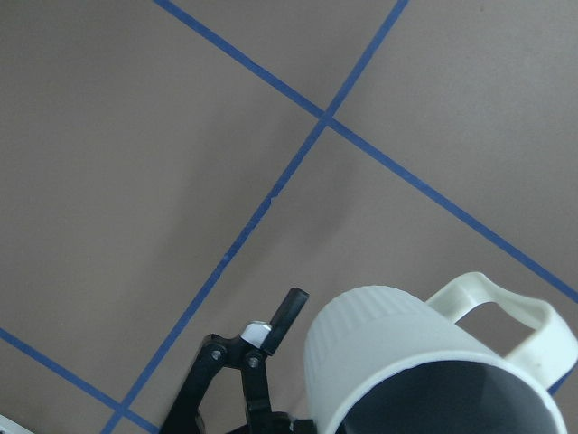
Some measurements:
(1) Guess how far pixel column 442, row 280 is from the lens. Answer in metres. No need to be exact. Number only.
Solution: 0.47
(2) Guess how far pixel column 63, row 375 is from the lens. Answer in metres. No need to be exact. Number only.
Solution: 0.47
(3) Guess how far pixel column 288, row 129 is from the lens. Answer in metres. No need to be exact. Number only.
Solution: 0.45
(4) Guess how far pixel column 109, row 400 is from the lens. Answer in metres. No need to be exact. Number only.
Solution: 0.47
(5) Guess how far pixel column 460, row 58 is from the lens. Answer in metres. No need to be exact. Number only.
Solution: 0.45
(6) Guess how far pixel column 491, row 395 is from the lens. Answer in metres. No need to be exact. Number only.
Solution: 0.18
